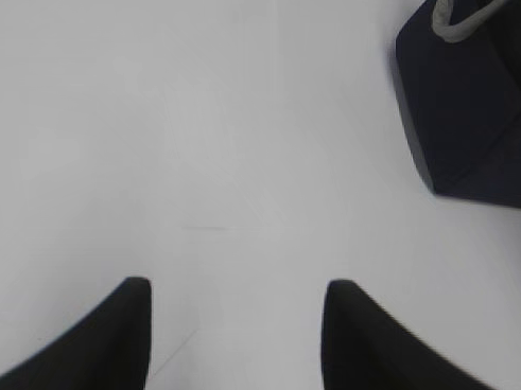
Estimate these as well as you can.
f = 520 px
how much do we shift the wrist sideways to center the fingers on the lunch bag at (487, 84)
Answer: 19.1 centimetres to the right
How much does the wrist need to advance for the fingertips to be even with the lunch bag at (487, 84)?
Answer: About 30.7 centimetres
